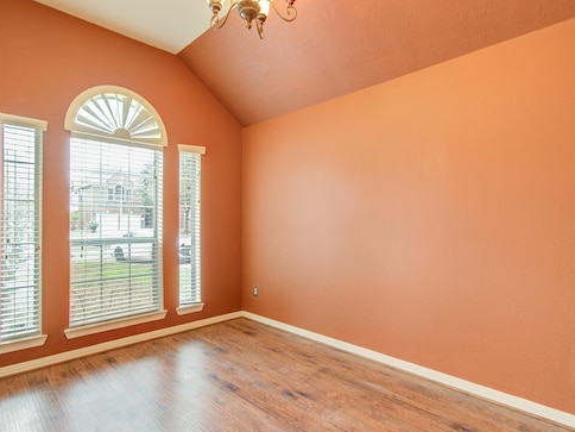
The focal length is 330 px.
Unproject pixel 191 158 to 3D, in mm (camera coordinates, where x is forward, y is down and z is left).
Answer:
(3902, -676, 1147)

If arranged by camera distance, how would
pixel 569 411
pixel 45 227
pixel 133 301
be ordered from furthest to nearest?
pixel 133 301 > pixel 45 227 > pixel 569 411

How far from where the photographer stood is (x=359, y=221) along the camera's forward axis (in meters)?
3.27

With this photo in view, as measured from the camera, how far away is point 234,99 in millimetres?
4044

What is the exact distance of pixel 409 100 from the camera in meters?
2.94

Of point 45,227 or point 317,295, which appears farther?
point 317,295

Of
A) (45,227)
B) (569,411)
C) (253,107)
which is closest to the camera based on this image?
(569,411)

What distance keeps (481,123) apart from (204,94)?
2952 millimetres

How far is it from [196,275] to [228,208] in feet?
3.09

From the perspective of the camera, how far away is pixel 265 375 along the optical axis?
276 centimetres

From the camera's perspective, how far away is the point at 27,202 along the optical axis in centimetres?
272

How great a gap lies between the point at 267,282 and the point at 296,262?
55 centimetres

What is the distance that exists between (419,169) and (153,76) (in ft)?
9.44

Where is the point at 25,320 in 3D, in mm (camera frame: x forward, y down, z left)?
(2704, 893, 2240)

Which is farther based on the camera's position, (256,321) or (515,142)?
(256,321)

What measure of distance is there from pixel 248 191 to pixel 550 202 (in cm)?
308

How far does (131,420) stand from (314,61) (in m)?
3.22

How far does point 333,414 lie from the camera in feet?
7.29

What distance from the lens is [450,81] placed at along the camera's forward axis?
8.93ft

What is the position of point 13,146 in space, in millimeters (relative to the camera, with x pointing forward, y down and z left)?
(2650, -574, 2288)

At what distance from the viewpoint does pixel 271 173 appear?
4121 millimetres

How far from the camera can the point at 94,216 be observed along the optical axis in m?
3.14
